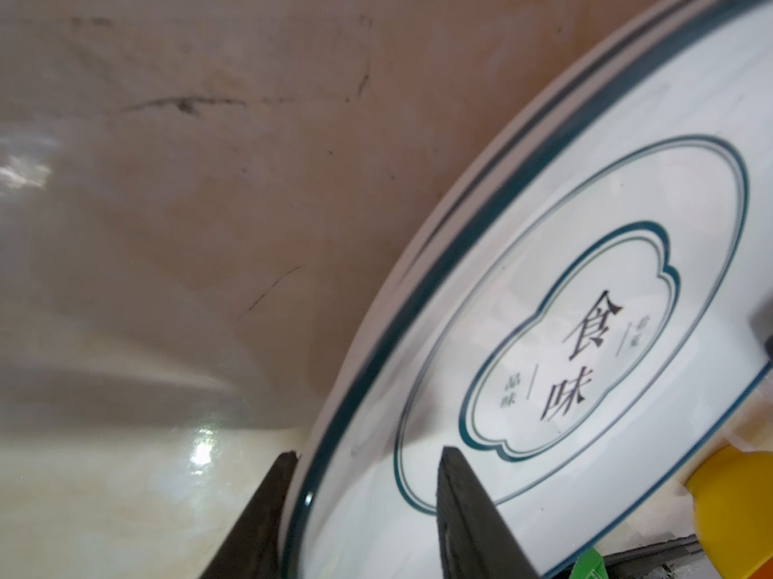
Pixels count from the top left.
teleop check: sideways distance from claw to the white plate at [664, 210]? Right: 7.7 cm.
Up or down from the gripper's aim in the wrist cam: how far to the white plate at [664, 210]? Up: 5.3 cm.
Determine the axial distance between the fingertips and the white plate at [664, 210]. 3.0 cm.
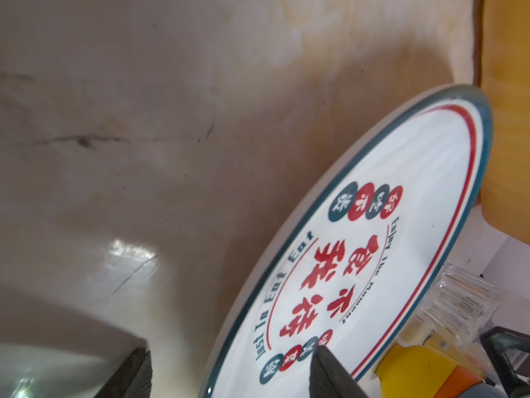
teleop check: sideways distance from claw to the white plate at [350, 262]? Right: 7.0 cm.
Determine the axial distance between the fingertips and the white plate. 6.0 cm.
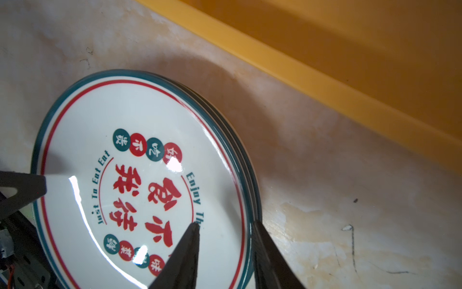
teleop check: sideways distance from claw to the top plate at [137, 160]? Left: 7.1 cm.
Determine the axial distance between the fingertips and the top plate. 5.1 cm.
